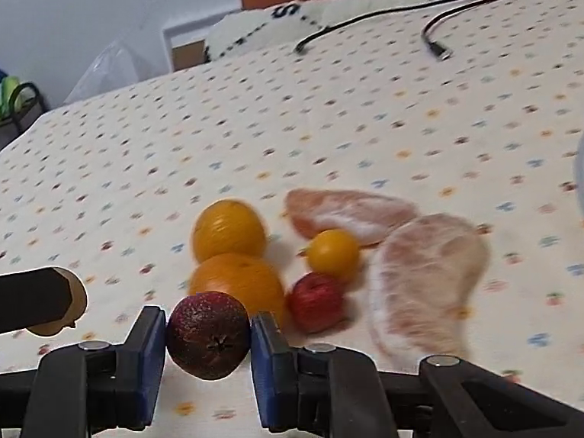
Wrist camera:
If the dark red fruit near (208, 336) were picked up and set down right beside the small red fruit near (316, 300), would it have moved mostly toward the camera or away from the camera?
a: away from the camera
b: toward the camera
a

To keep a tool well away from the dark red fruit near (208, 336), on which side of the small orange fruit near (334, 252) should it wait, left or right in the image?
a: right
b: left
a

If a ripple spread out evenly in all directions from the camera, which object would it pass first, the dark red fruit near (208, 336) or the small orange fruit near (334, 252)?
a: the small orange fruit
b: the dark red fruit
b

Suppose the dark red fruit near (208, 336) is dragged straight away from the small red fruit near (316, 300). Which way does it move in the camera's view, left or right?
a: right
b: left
b

